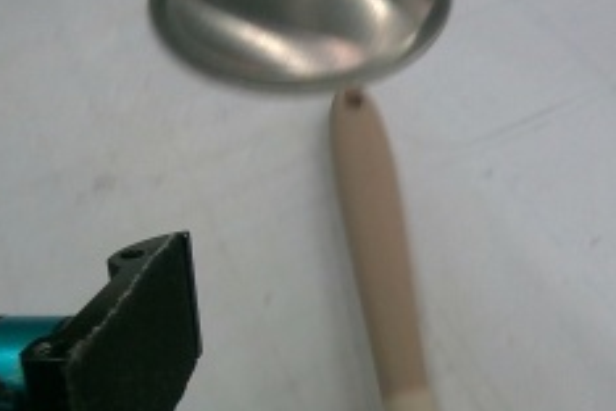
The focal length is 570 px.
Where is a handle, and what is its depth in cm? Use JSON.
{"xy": [361, 156], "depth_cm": 21.9}
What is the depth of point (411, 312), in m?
0.187
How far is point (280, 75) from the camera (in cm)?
24.3
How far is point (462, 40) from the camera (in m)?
0.261
